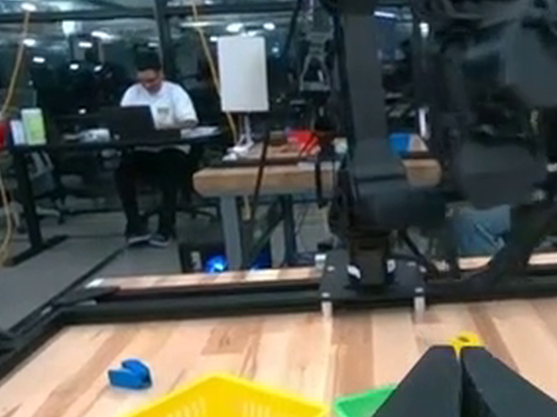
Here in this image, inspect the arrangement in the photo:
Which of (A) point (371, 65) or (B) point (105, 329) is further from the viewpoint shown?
(B) point (105, 329)

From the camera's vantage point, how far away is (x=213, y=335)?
2.308 feet

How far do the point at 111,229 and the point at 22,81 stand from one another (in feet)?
3.432

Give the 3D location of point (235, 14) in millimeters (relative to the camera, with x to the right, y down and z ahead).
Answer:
(-248, -1211, 4243)

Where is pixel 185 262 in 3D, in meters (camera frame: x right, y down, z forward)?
(-0.356, 0.221, 2.651)

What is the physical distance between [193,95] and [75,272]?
1268mm

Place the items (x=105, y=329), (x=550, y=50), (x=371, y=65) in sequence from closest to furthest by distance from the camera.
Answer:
(x=550, y=50)
(x=371, y=65)
(x=105, y=329)

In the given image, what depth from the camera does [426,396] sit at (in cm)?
8.0

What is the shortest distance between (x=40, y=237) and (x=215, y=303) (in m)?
3.475

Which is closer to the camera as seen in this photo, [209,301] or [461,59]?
[461,59]

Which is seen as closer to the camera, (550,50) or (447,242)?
(550,50)

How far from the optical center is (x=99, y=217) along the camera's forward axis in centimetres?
449.5

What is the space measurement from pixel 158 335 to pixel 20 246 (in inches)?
143.41

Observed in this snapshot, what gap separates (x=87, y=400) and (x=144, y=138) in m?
3.142

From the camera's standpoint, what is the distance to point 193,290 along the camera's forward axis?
32.50 inches

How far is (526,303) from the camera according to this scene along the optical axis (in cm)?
69.0

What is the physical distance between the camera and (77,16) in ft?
14.320

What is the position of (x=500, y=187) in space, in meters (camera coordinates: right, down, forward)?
(0.166, -0.016, 0.459)

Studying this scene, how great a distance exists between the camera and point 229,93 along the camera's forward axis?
84.31 inches

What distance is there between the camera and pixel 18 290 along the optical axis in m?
3.638

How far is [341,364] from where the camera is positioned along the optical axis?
23.46 inches

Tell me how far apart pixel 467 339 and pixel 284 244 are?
91.29 inches

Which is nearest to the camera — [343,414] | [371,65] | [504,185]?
[343,414]
